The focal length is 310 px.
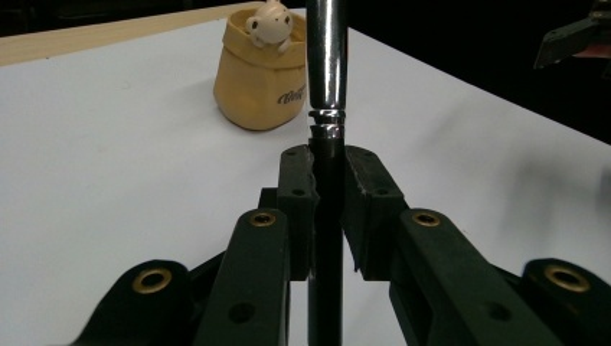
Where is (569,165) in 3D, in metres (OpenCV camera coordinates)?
(0.290, -0.009, 0.340)

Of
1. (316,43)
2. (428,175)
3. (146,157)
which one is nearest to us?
(316,43)

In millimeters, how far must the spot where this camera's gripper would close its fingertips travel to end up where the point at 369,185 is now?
34

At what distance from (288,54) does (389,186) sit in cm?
17.8

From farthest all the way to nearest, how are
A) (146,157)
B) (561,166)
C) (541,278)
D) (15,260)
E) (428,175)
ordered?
(561,166) → (428,175) → (146,157) → (15,260) → (541,278)

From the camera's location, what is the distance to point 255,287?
5.3 cm

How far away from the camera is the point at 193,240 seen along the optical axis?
18.5 centimetres

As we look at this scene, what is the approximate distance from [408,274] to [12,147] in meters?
0.256

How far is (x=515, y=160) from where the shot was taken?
0.324m

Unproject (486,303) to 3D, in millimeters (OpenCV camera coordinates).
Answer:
(29, 21, 49)

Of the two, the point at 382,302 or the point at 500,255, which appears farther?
the point at 500,255

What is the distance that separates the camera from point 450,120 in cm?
35.7

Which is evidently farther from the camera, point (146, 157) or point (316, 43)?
point (146, 157)

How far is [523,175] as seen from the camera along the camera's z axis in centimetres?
30.9

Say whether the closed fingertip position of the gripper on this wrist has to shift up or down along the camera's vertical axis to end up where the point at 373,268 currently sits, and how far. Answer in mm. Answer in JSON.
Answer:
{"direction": "down", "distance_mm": 18}

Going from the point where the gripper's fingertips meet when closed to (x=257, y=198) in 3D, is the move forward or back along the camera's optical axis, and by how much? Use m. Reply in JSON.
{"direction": "forward", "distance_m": 0.105}

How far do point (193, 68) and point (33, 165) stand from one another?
0.558ft

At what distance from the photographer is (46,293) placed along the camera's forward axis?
0.487ft

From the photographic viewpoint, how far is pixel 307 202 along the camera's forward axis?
74 millimetres

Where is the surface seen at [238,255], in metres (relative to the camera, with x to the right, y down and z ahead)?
(-0.013, 0.016, 0.061)

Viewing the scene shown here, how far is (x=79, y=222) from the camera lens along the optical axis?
6.97 inches

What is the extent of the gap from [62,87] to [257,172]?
18.1 centimetres

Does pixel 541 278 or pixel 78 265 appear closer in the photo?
pixel 541 278

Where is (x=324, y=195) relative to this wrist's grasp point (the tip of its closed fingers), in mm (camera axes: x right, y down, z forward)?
(-4, -1, -22)

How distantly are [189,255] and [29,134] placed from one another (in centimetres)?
14.9

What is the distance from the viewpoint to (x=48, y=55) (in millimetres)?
289

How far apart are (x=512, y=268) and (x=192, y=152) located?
24.8 centimetres
